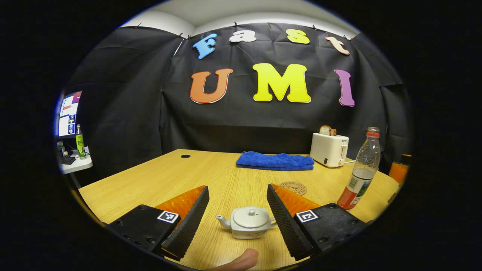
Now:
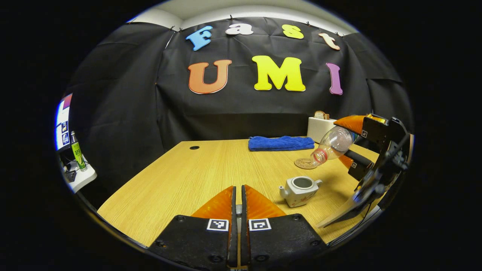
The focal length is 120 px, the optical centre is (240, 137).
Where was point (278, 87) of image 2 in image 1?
[280, 98]
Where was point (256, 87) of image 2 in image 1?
[255, 98]
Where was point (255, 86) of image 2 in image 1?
[254, 96]
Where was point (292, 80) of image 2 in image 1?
[296, 90]
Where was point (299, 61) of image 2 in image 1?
[304, 68]
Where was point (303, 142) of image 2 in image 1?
[300, 162]
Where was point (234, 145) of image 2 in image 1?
[224, 159]
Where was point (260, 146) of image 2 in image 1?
[247, 162]
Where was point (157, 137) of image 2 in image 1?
[158, 142]
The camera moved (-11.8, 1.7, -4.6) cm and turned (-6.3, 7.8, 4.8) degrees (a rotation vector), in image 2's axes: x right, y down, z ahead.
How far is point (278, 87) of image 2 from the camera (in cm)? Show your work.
In image 1: (280, 98)
Lens distortion: too large to triangulate
Depth: about 64.5 cm
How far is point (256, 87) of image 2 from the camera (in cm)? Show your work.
In image 1: (255, 98)
Lens distortion: too large to triangulate
Depth: about 65.9 cm
